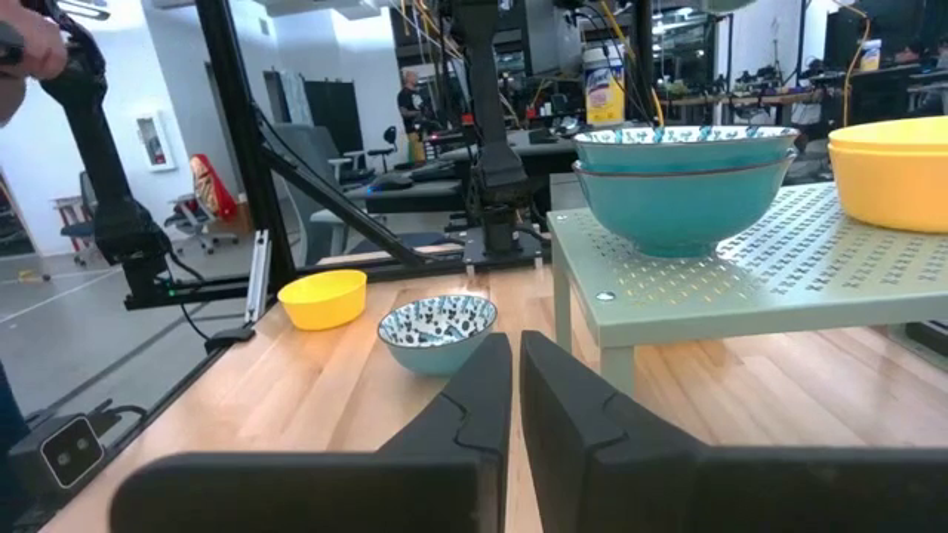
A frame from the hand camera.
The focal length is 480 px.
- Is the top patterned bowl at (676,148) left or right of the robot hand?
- right
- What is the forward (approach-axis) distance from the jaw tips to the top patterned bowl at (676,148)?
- 0.137 metres
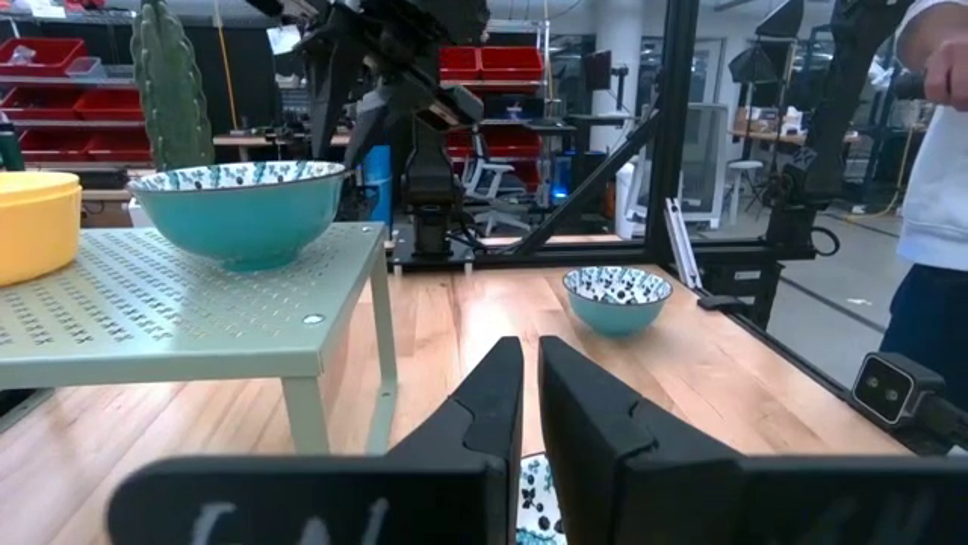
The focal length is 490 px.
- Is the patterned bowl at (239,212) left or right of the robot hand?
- left
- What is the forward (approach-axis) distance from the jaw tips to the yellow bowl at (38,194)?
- 0.175 metres
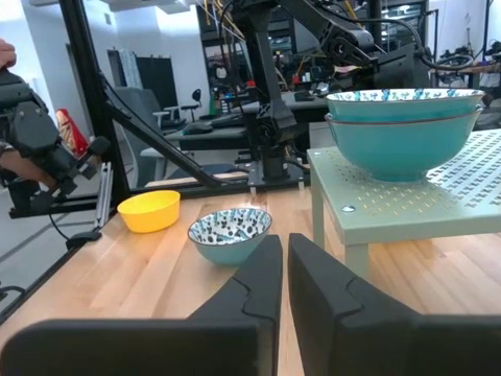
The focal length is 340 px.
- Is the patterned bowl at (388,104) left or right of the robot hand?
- right
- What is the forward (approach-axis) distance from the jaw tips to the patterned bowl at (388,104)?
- 0.139 metres
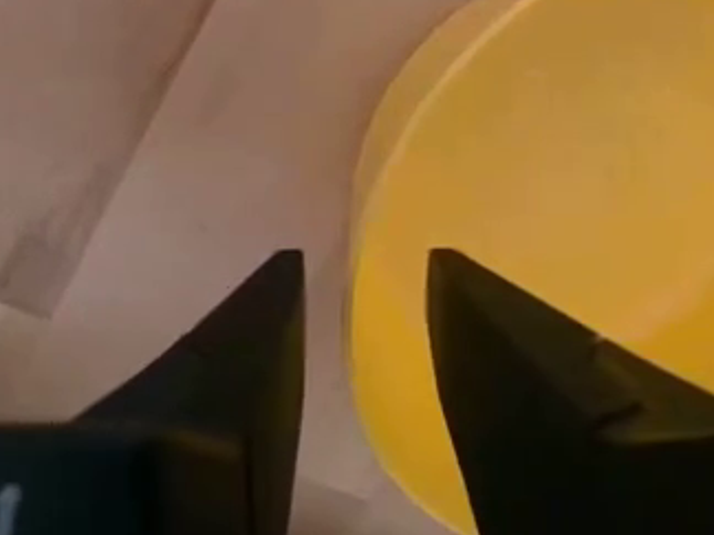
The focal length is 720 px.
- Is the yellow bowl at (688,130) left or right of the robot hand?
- right
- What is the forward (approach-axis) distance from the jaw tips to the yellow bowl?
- 0.055 metres
